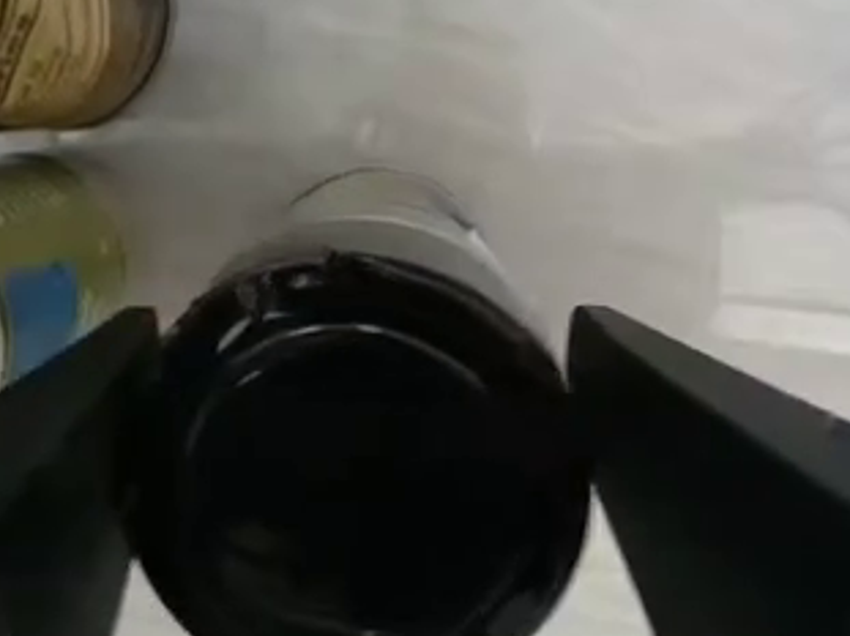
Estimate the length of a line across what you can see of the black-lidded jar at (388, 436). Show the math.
Physical span ≈ 4.3 cm
Edges: (152, 578), (541, 345)
Apparent span = √((541 − 152)² + (578 − 345)²) = 453 px
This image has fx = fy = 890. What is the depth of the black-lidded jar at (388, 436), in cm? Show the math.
Distance = focal length × physical span / apparent span = 890 × 4.3 / 453 = 8.4 cm
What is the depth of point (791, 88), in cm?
17.1
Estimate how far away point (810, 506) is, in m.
0.065
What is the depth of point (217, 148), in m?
0.190
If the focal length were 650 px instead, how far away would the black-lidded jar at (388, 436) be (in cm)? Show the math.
Distance = focal length × physical span / apparent span = 650 × 4.3 / 453 = 6.2 cm
